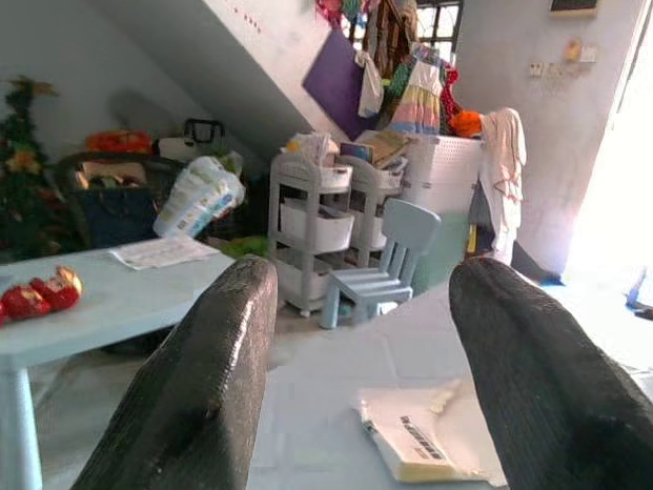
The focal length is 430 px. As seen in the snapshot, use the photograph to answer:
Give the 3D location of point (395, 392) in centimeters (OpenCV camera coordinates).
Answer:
(6.7, 14.2, 41.2)

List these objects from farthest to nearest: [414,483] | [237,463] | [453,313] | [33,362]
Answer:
[33,362], [414,483], [453,313], [237,463]

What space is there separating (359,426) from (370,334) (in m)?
0.176

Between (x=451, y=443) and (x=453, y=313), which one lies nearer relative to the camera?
(x=453, y=313)

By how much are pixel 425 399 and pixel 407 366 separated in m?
0.063

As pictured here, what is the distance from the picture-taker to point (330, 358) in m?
0.472

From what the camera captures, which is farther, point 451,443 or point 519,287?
point 451,443

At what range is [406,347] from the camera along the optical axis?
0.509m

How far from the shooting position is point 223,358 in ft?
0.210

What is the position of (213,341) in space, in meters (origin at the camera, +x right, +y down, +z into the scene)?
(-0.017, 0.015, 0.066)

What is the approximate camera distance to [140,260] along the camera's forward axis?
1411 mm

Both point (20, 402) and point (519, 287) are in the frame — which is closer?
point (519, 287)

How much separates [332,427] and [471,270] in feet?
0.998

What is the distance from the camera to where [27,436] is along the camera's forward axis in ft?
3.147

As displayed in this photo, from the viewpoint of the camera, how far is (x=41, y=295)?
0.993 meters

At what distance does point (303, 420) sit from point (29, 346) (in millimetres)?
822

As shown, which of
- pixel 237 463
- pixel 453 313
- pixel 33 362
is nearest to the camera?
pixel 237 463

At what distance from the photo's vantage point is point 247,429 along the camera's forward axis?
2.79 inches

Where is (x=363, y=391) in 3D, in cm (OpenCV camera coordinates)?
(3.5, 14.0, 41.0)

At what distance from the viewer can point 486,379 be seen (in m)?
0.084

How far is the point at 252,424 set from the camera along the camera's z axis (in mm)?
74

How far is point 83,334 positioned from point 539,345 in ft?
3.585
